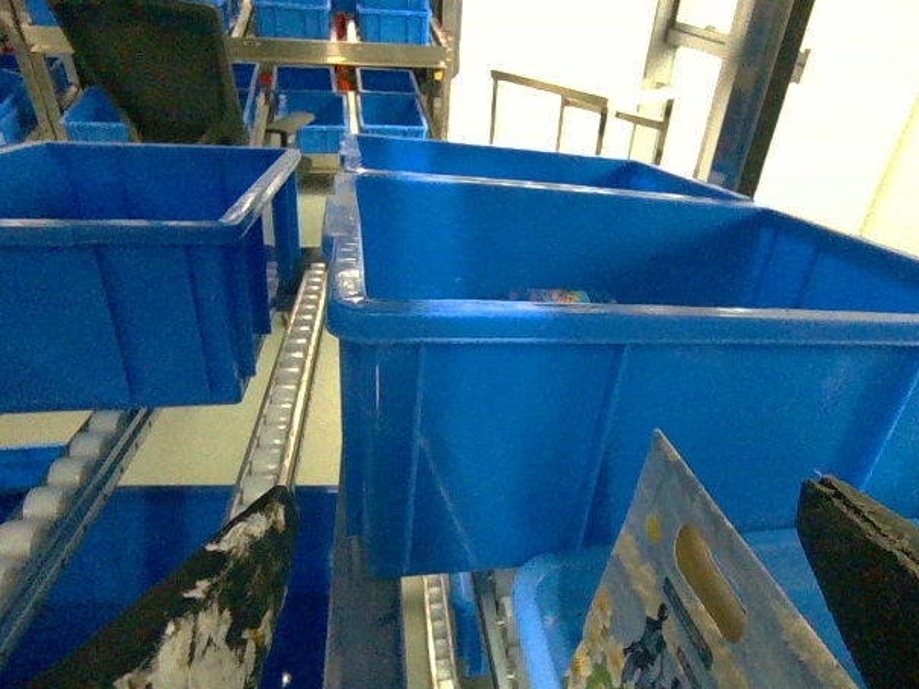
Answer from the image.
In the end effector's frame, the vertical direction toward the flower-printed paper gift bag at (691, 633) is down.
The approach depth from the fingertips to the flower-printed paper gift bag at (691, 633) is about 0.067 m.
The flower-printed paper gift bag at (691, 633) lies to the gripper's right.
